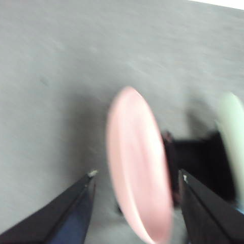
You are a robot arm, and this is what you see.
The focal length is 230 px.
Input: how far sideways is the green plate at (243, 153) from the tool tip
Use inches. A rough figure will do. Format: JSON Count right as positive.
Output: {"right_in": 5}
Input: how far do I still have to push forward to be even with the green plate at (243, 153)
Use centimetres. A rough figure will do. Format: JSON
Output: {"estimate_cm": 13}
